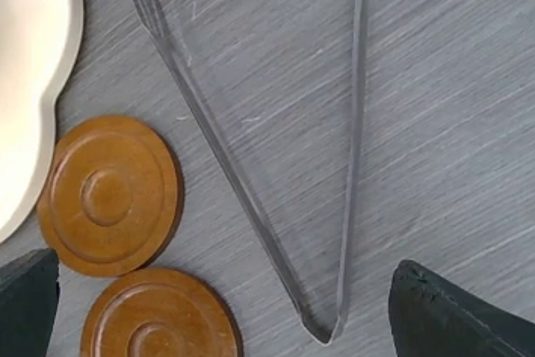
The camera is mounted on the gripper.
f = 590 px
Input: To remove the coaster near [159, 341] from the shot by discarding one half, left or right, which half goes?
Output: Left
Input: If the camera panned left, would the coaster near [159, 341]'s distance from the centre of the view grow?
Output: No
